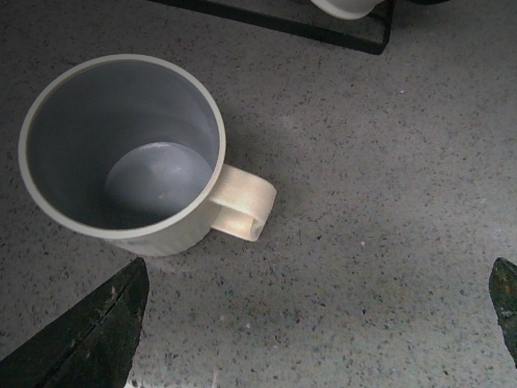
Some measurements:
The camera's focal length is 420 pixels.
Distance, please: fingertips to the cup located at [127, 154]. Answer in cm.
20.1 centimetres
